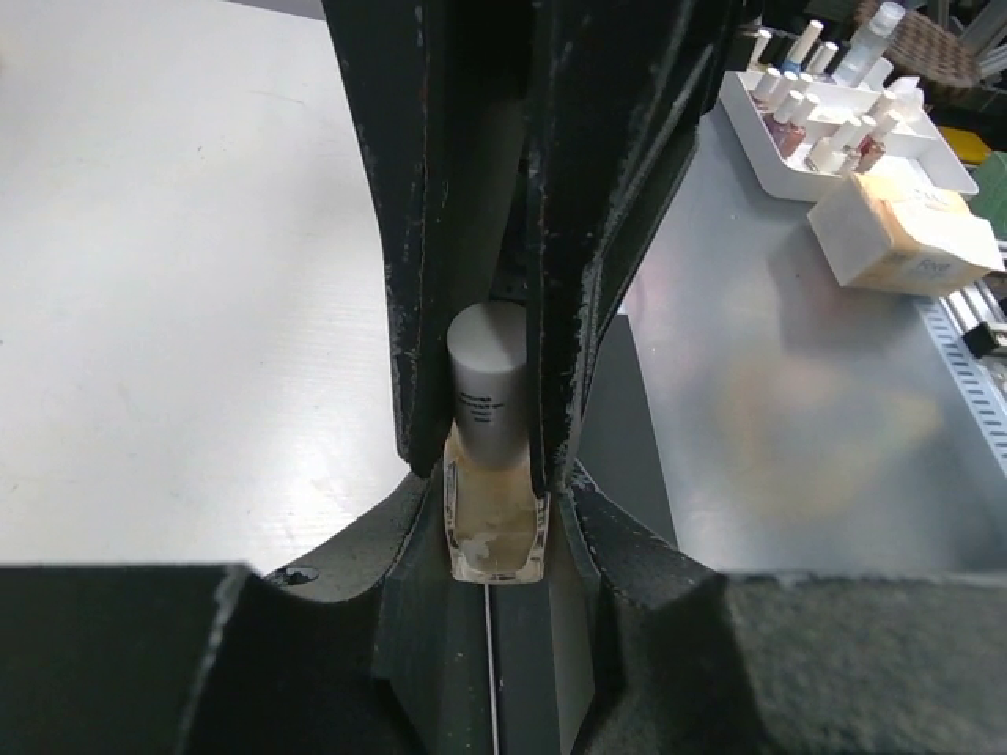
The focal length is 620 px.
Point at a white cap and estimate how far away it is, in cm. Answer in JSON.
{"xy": [488, 354], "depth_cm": 9.5}
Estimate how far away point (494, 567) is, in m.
0.122
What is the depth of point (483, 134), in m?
0.091
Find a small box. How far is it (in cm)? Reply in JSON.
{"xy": [900, 236], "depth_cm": 54.6}
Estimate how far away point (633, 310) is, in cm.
51.7
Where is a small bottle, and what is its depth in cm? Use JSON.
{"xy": [872, 38], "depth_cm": 72.7}
